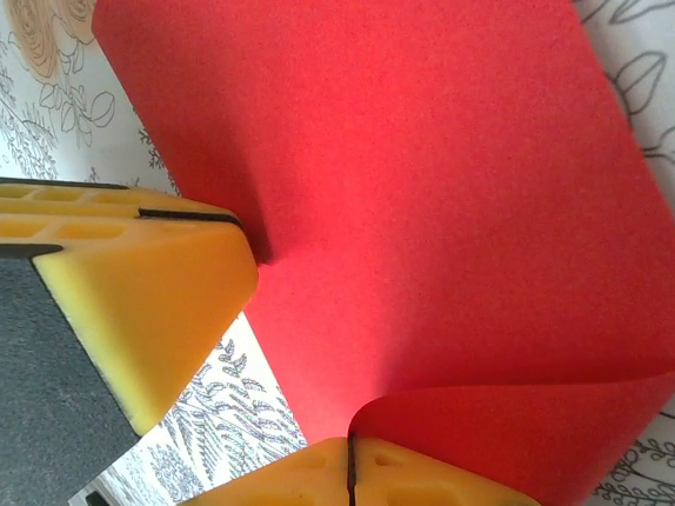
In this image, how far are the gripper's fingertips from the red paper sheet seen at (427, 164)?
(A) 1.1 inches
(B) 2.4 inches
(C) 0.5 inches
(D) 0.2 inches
B
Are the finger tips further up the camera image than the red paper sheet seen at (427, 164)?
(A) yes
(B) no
B
